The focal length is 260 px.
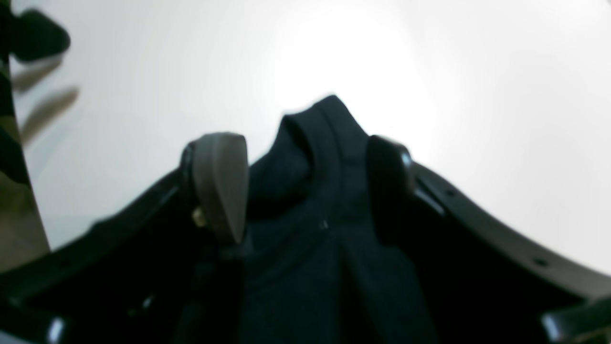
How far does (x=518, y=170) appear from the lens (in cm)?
20.0

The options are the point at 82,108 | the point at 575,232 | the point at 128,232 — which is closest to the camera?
the point at 128,232

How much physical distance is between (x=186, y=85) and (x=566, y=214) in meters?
0.319

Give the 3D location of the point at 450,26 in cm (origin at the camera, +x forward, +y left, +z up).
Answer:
(24.5, -13.6, 13.7)

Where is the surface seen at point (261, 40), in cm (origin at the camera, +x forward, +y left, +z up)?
(24.5, 4.2, 12.3)

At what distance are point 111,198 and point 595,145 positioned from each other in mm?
384

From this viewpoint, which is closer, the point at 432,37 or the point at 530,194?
the point at 530,194

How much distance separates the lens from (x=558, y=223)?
18.7 cm

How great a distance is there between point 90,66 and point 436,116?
1.033 feet

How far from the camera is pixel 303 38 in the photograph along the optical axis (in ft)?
0.801

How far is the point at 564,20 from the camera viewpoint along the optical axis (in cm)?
24.6

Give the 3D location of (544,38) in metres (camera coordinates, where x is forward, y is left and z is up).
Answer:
(0.239, -0.221, 0.124)

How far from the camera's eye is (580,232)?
0.607 ft

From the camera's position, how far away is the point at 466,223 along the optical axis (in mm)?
63

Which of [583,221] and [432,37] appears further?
[432,37]

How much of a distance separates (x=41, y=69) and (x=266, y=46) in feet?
0.702

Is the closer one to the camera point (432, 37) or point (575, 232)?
point (575, 232)

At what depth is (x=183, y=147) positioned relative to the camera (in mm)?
213

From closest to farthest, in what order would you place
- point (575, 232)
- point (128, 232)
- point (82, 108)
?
point (128, 232), point (575, 232), point (82, 108)

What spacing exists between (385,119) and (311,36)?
10.7 centimetres

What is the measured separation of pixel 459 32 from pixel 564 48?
95 mm

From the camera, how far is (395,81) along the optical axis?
22.8cm

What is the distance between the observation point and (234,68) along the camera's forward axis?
0.775 ft
